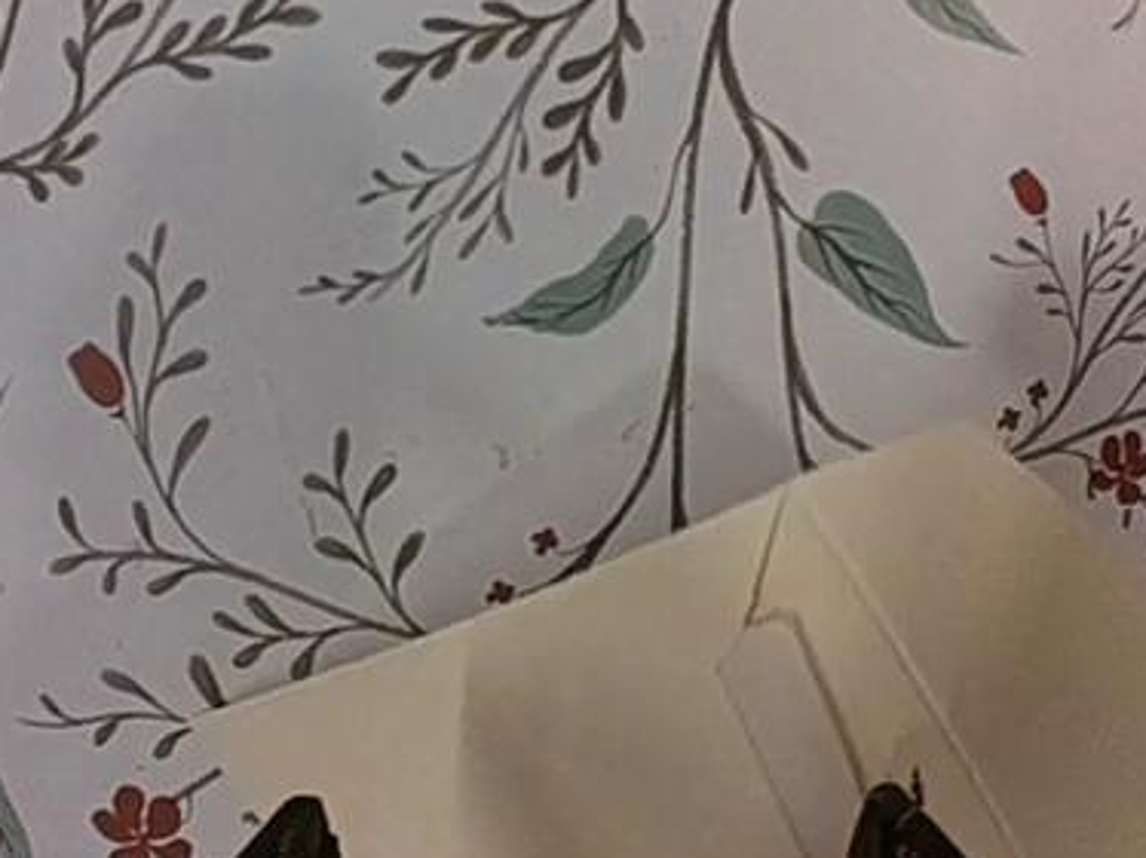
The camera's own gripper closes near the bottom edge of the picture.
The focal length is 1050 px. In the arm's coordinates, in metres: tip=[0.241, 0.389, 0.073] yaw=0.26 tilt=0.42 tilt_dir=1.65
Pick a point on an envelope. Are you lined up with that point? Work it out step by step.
Envelope: at (589, 789)
Going straight down, the gripper lands at: (554, 641)
Error right in the image ≈ 0.005 m
Error up in the image ≈ -0.026 m
Image right, in the arm's axes = (cos(yaw), sin(yaw)) = (cos(0.26), sin(0.26)) = (0.966, 0.257)
Image up, in the arm's axes = (-sin(yaw), cos(yaw)) = (-0.257, 0.966)
Move = error right × image right + error up × image up = 0.005 × (0.966, 0.257) + (-0.026) × (-0.257, 0.966) = (0.012, -0.024) m
Target = tip + move = (0.241, 0.389) + (0.012, -0.024) = (0.253, 0.365) m
Distance to move = √(0.012² + (-0.024)²) = 0.027 m
Lined up (within 0.02 m)? 0.027 ≥ 0.02, so no
